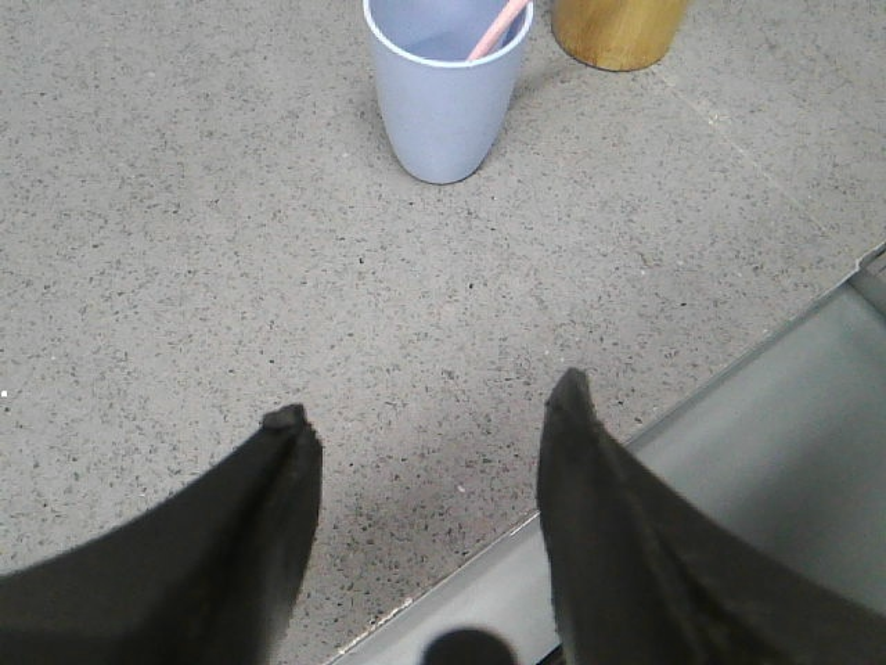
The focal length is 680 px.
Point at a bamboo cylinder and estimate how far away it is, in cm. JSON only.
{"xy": [619, 35], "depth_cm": 41.7}
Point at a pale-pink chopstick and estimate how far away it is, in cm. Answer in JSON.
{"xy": [485, 47], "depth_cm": 32.7}
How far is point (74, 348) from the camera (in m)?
0.344
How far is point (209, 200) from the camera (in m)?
0.387
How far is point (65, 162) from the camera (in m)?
0.394
